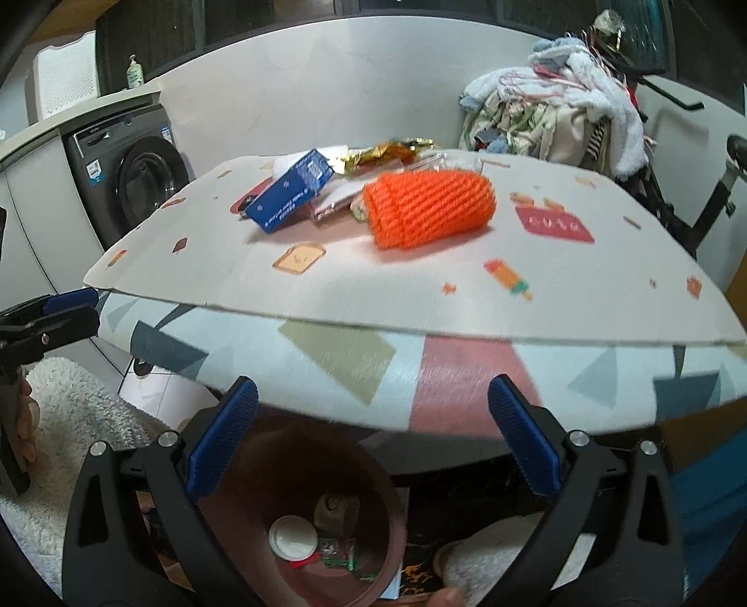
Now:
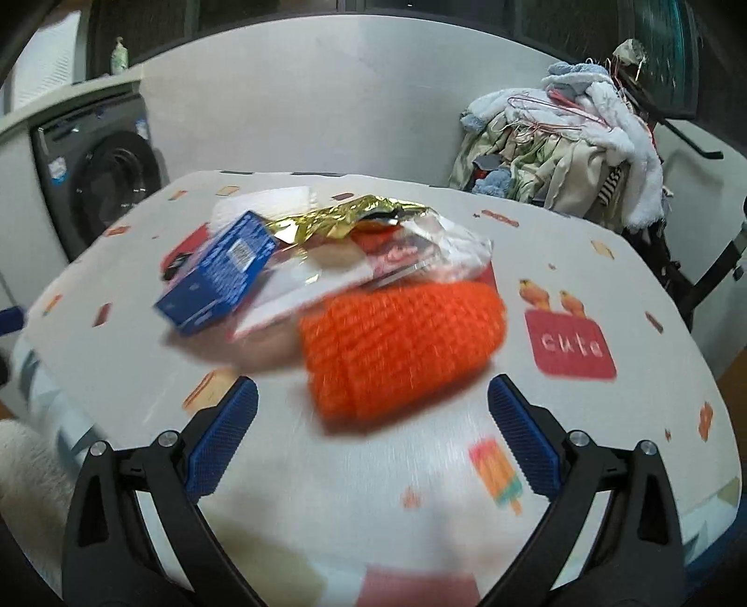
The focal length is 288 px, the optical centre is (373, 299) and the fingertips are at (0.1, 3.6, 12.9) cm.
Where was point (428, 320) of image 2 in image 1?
[449, 184]
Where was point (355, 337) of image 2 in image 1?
[402, 191]
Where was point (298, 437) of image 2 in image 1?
[364, 265]
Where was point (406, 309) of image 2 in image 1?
[433, 180]
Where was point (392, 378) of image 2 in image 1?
[428, 215]
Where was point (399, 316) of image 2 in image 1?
[429, 183]
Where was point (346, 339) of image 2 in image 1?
[396, 194]
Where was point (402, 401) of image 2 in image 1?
[435, 232]
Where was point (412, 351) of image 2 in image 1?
[440, 201]
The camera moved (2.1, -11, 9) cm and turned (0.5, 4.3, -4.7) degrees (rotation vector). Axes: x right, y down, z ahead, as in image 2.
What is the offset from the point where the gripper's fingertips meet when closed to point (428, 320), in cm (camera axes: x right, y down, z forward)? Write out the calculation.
Same point in image 1: (449, 184)
Lens distortion: too large to triangulate
Depth by eye ≈ 15.3 cm
Right of the camera = (x - centre x) * depth / focal length = (428 - 373) * 15.3 / 288 = 2.9 cm
Down from the camera = (y - centre y) * depth / focal length = (320 - 299) * 15.3 / 288 = 1.1 cm
From the fingertips = (right, down, depth) - fingertips = (2.9, 1.1, 15.3) - (0.1, 3.6, 12.9) = (2.8, -2.5, 2.4) cm
Between the fingers? no
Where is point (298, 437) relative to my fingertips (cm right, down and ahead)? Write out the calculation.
Same point in image 1: (364, 265)
Lens distortion: too large to triangulate
Depth by eye ≈ 15.3 cm
Right of the camera ≈ -4.5 cm
Down from the camera ≈ 8.2 cm
From the fingertips = (right, down, depth) - fingertips = (-4.5, 8.2, 15.3) - (0.1, 3.6, 12.9) = (-4.6, 4.6, 2.4) cm
Between the fingers? no
